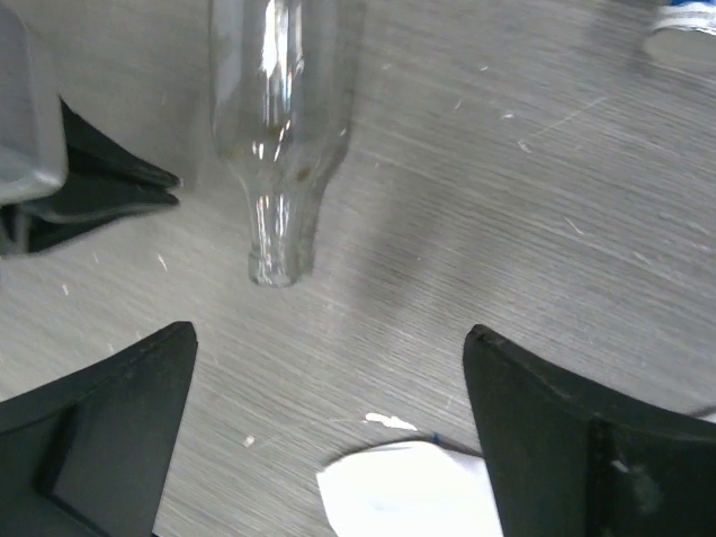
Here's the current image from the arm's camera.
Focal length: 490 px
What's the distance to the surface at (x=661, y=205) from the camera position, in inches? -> ~9.6 inches
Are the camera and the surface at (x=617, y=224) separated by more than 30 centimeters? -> no
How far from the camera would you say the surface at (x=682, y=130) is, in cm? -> ~24.0 centimeters
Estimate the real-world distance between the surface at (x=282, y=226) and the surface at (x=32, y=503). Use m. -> ~0.223 meters
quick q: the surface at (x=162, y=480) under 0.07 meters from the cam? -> no
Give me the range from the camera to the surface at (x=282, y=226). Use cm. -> ~28.3 centimeters
